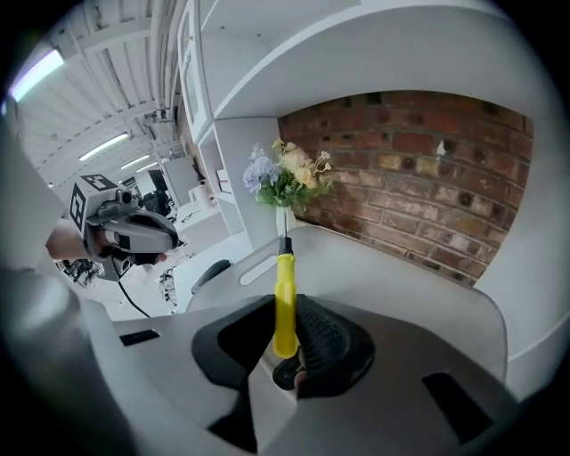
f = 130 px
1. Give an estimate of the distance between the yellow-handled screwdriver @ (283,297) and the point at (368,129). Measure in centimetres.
Roughly 44.7 cm.
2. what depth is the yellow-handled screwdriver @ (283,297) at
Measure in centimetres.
The camera is 10.7 cm from the yellow-handled screwdriver @ (283,297).
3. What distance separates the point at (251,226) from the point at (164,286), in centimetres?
They're about 178.4 cm apart.
